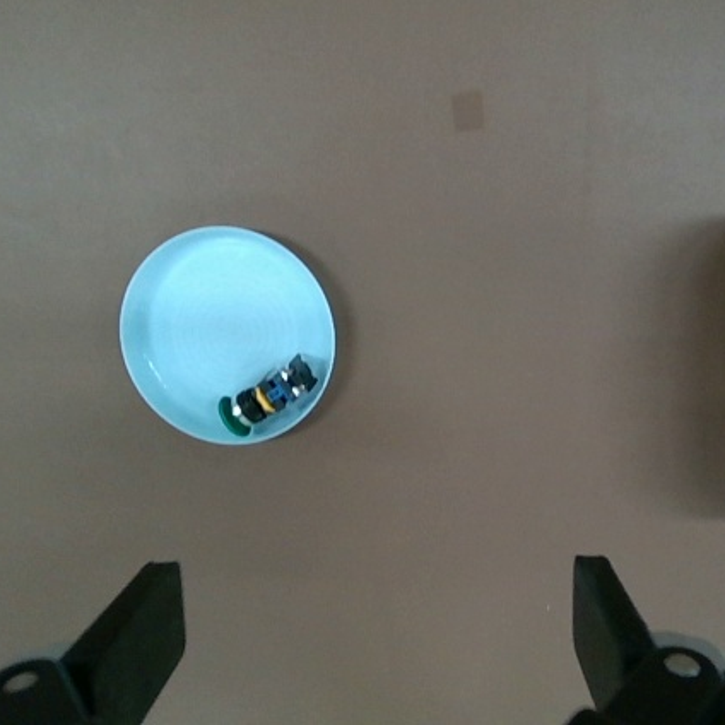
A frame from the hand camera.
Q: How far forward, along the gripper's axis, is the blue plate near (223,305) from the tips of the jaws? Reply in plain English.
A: The forward offset of the blue plate near (223,305) from the gripper's fingertips along the tool axis is 40.3 cm.
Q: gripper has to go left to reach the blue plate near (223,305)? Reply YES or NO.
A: YES.
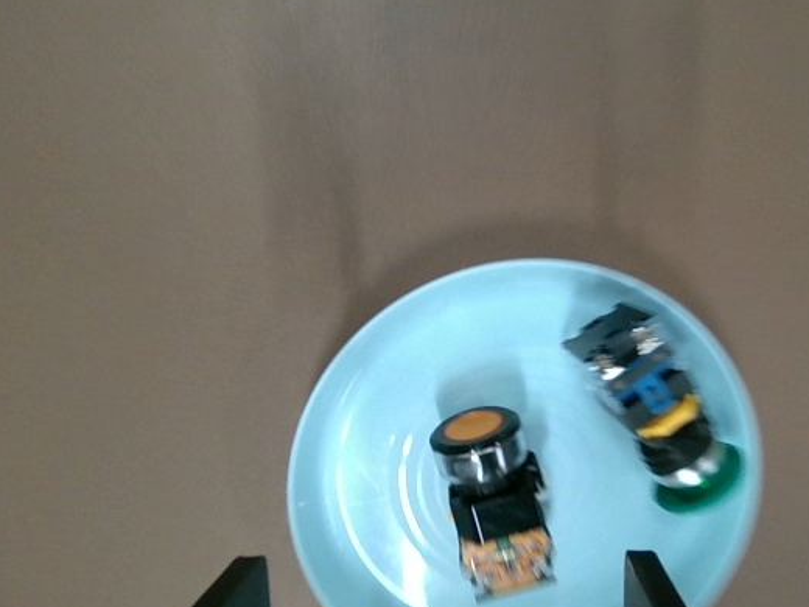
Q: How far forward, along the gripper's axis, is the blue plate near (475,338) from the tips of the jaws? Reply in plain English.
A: The forward offset of the blue plate near (475,338) from the gripper's fingertips along the tool axis is 7.6 cm.
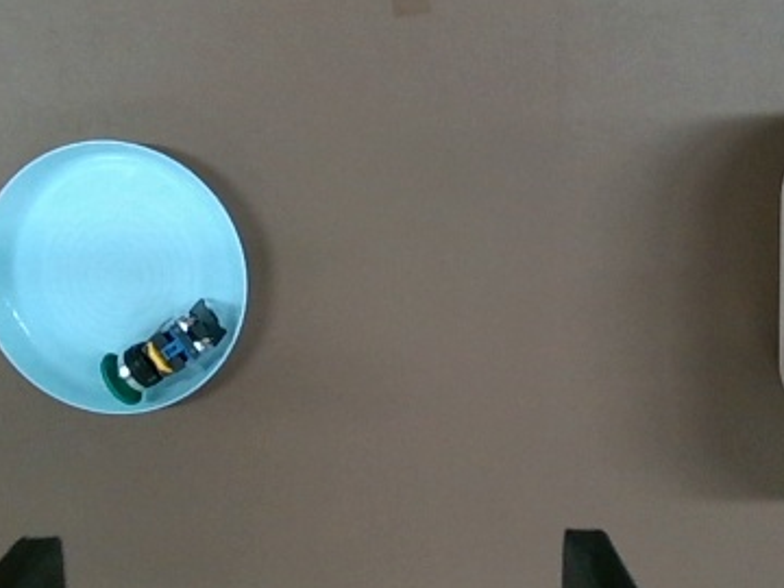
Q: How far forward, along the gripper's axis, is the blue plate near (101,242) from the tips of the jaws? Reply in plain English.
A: The forward offset of the blue plate near (101,242) from the gripper's fingertips along the tool axis is 40.8 cm.
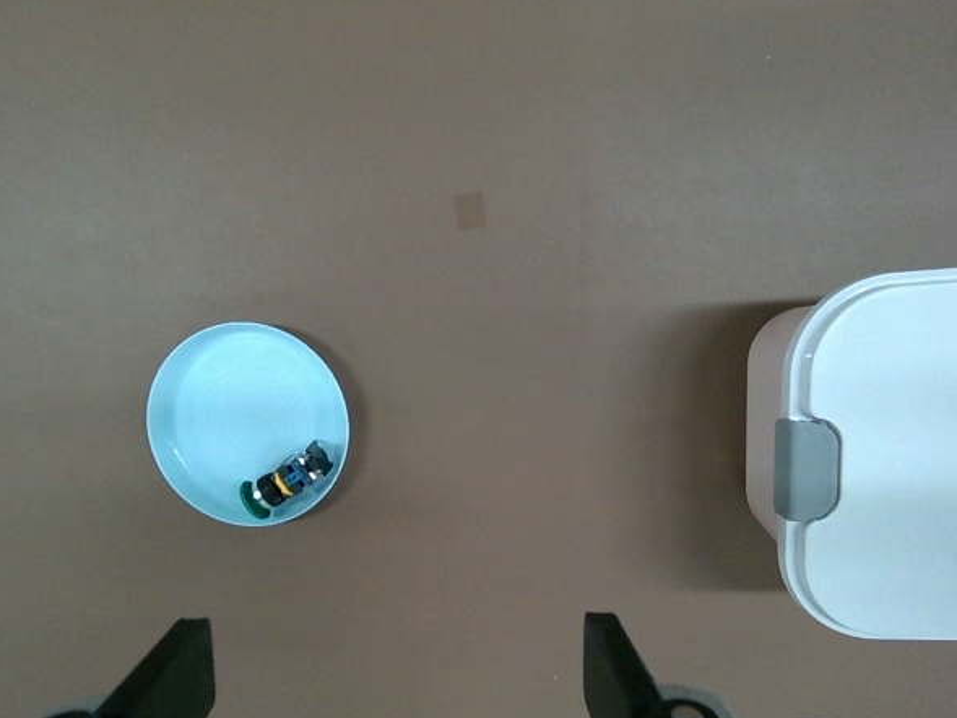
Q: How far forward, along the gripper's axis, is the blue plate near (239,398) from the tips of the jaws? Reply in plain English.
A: The forward offset of the blue plate near (239,398) from the gripper's fingertips along the tool axis is 40.8 cm.
